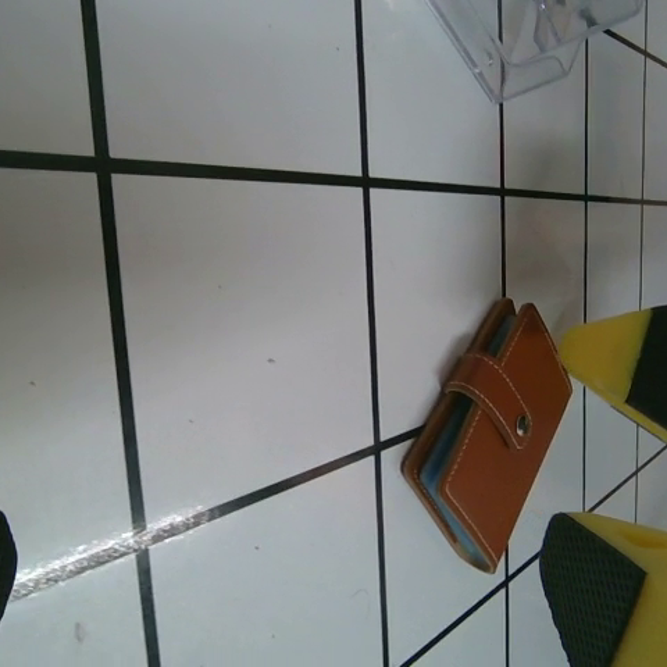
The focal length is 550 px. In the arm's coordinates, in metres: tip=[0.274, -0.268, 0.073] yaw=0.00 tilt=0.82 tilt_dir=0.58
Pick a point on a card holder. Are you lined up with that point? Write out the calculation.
Card holder: pixel (471, 466)
Going straight down, the gripper lands at: (110, 459)
Offset right in the image ≈ 0.147 m
Offset up in the image ≈ -0.025 m
Image right, in the arm's axes = (cos(yaw), sin(yaw)) = (cos(0.00), sin(0.00)) = (1.000, 0.000)
Image up, in the arm's axes = (-sin(yaw), cos(yaw)) = (0.000, 1.000)
Move = offset right × image right + offset up × image up = 0.147 × (1.000, 0.000) + (-0.025) × (0.000, 1.000) = (0.147, -0.025) m
New position = tip + move = (0.274, -0.268) + (0.147, -0.025) = (0.421, -0.293) m
Distance to move = √(0.147² + (-0.025)²) = 0.149 m
Lined up (within 0.02 m)? 0.149 ≥ 0.02, so no
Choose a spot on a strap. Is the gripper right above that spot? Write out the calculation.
Strap: pixel (477, 378)
Going straight down, the gripper lands at: (110, 459)
Offset right in the image ≈ 0.154 m
Offset up in the image ≈ 0.010 m
Image right, in the arm's axes = (cos(yaw), sin(yaw)) = (cos(0.00), sin(0.00)) = (1.000, 0.000)
Image up, in the arm's axes = (-sin(yaw), cos(yaw)) = (0.000, 1.000)
Move = offset right × image right + offset up × image up = 0.154 × (1.000, 0.000) + 0.010 × (0.000, 1.000) = (0.154, 0.010) m
New position = tip + move = (0.274, -0.268) + (0.154, 0.010) = (0.428, -0.258) m
Distance to move = √(0.154² + 0.010²) = 0.154 m
Lined up (within 0.02 m)? 0.154 ≥ 0.02, so no
